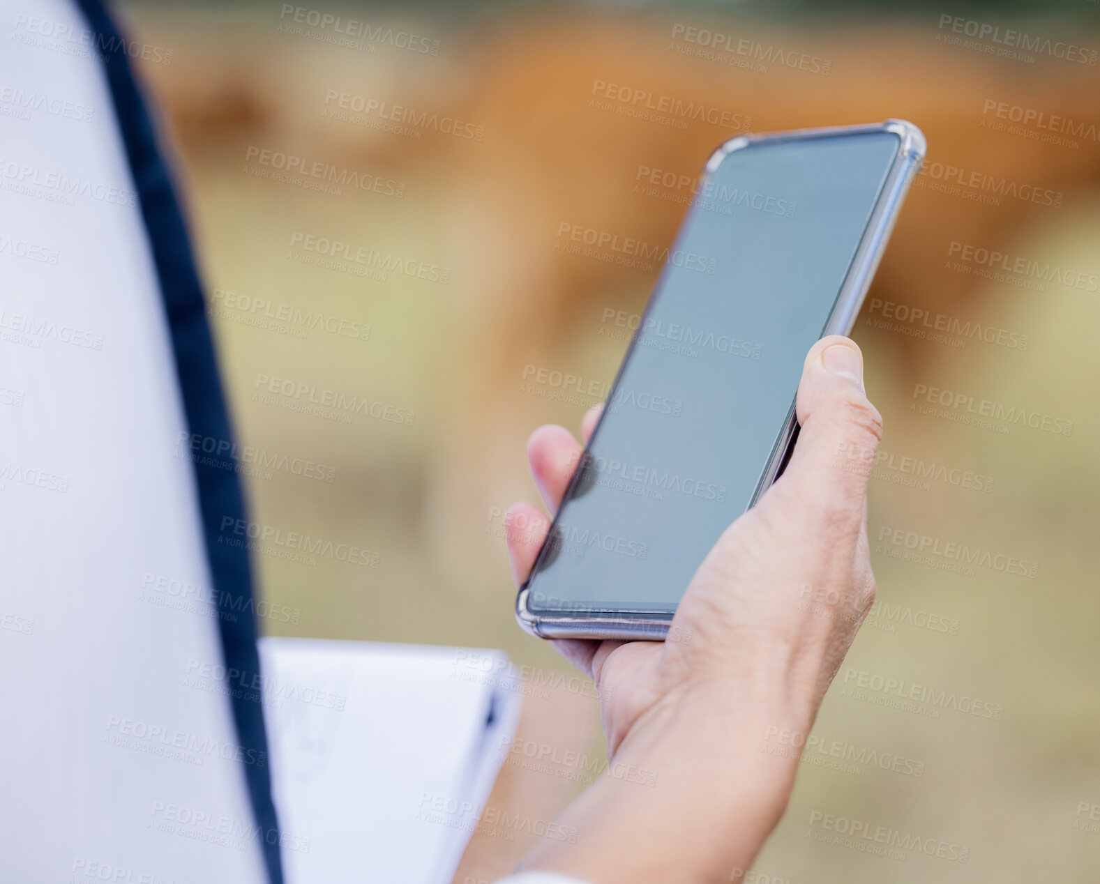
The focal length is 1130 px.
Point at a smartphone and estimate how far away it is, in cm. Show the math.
Position in the image: (718, 371)
Opposite edges: (569, 634), (855, 129)
Size in pixels = √((855 - 569)² + (634 - 129)²) = 580 px
Real size ≈ 15.2 cm
Distance = focal length · real size / size in pixels = 1130 · 15.2 / 580 = 29.6 cm
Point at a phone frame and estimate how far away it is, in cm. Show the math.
Position in the image: (789, 432)
Opposite edges: (569, 634), (903, 120)
Size in pixels = √((903 - 569)² + (634 - 120)²) = 613 px
Real size ≈ 15.2 cm
Distance = focal length · real size / size in pixels = 1130 · 15.2 / 613 = 28.0 cm
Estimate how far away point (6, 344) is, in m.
0.234
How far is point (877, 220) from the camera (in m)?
0.279
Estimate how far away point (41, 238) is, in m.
0.244
